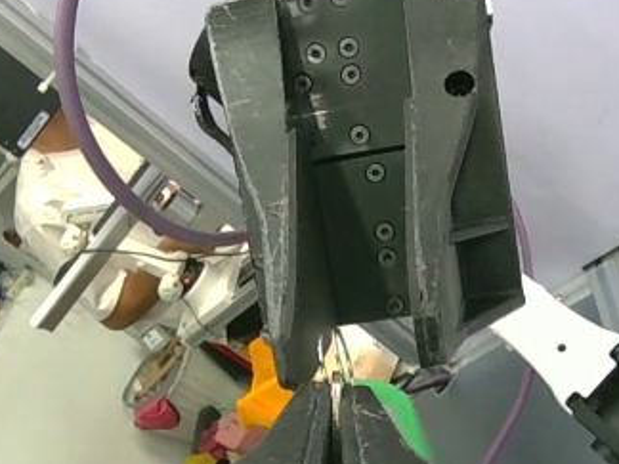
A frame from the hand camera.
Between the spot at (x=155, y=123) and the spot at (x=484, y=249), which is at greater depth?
spot at (x=155, y=123)
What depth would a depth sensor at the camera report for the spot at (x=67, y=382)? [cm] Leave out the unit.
259.9
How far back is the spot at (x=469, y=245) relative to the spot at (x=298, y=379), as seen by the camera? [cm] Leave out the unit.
5.6
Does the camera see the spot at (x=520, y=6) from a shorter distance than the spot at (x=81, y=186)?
yep
